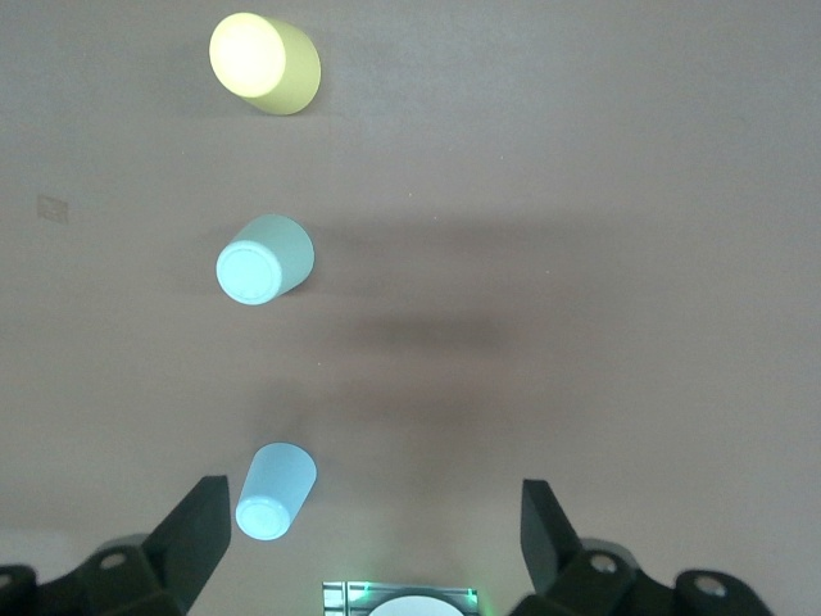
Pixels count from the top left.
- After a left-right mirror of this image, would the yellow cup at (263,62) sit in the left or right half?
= right
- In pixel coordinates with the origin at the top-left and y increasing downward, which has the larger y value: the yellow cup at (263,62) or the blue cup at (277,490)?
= the blue cup
